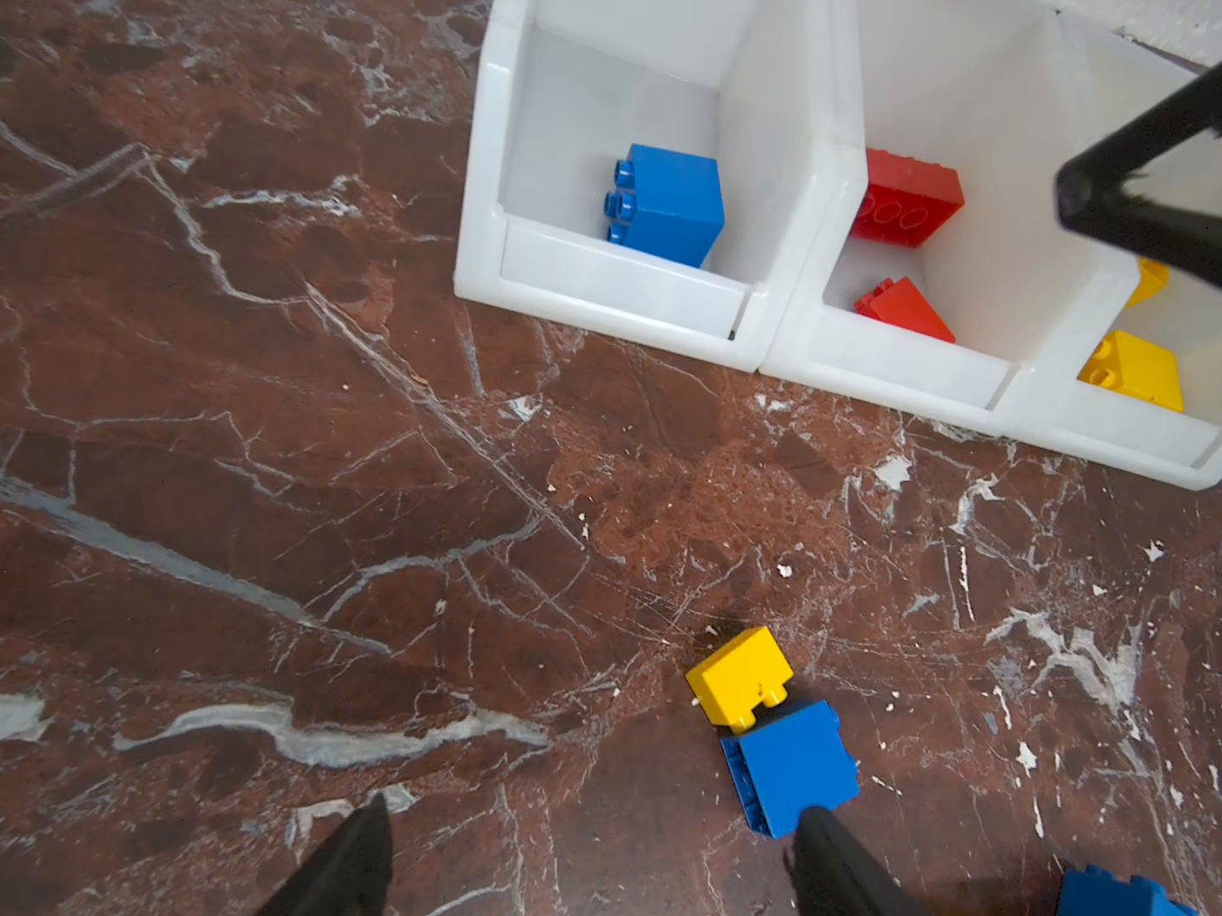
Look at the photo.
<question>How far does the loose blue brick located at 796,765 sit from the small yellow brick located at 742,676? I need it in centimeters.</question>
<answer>3.3</answer>
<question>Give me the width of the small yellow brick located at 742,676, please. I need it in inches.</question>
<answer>0.9</answer>
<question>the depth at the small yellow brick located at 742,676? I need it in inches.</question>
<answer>8.1</answer>
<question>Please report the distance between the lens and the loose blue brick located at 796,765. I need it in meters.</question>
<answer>0.202</answer>
